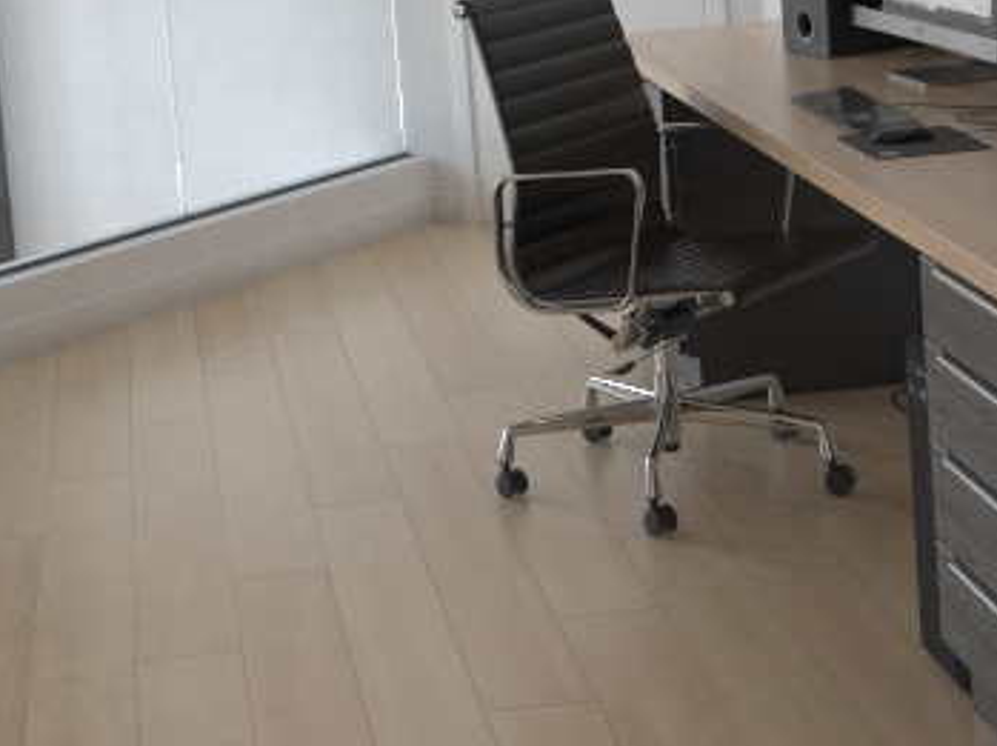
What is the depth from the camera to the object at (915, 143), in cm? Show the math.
Edges: (850, 147), (978, 138)
True span parallel to the image plane ~ 22.0 cm
Apparent span = sqrt((978 - 850)**2 + (147 - 138)**2) = 128 px
Focal length ~ 2530 px
Distance from the camera = focal length * true span / apparent span = 2530 * 22.0 / 128 = 434.8 cm
